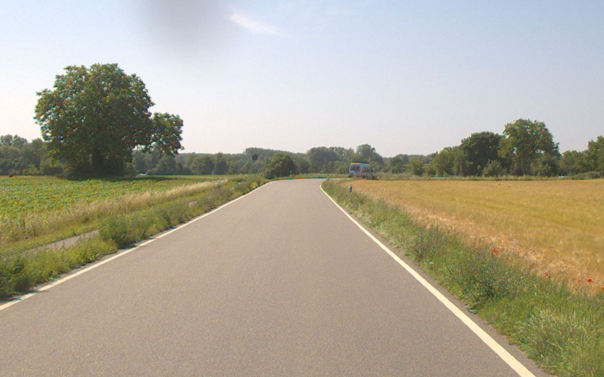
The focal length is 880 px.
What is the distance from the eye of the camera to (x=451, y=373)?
687 cm

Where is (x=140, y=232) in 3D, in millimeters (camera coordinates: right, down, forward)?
(-3838, 1008, 21251)

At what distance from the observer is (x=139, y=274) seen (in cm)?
1387

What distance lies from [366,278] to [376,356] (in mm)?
5553

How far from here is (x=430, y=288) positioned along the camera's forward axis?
1202 cm

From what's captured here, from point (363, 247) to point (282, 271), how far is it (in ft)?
17.2

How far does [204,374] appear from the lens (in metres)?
6.81

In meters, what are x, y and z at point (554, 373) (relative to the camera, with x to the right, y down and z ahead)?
(1.99, 1.39, 6.89)

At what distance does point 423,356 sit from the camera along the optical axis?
749cm

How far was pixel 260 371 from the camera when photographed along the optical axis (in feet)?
22.5

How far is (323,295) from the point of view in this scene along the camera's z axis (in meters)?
11.2

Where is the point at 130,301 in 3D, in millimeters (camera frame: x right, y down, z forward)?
(-2100, 1317, 10945)

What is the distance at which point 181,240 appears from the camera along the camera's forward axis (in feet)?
68.5

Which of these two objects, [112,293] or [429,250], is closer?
[112,293]

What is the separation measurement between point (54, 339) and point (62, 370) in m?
1.38

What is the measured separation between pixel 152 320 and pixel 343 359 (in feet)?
9.34

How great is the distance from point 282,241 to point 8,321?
1096 cm

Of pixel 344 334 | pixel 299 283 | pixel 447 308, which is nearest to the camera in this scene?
pixel 344 334

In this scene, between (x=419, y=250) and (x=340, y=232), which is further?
(x=340, y=232)

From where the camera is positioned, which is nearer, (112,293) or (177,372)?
(177,372)

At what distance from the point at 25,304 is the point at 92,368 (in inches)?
160

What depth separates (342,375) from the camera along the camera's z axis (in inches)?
271

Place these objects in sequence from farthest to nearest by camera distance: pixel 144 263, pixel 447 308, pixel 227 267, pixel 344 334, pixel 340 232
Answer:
pixel 340 232, pixel 144 263, pixel 227 267, pixel 447 308, pixel 344 334
